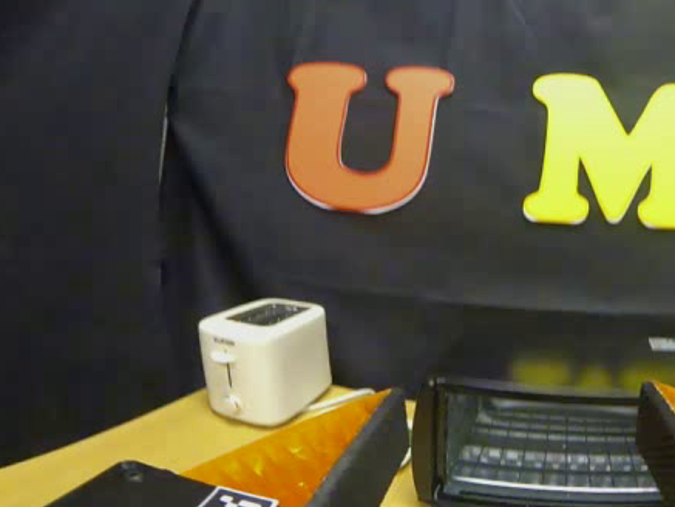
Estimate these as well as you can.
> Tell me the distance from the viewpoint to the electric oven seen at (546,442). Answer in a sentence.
The camera is 496mm from the electric oven seen at (546,442).
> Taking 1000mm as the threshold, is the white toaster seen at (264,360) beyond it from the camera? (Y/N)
N
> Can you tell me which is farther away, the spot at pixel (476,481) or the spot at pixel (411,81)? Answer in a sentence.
The spot at pixel (411,81) is deeper.
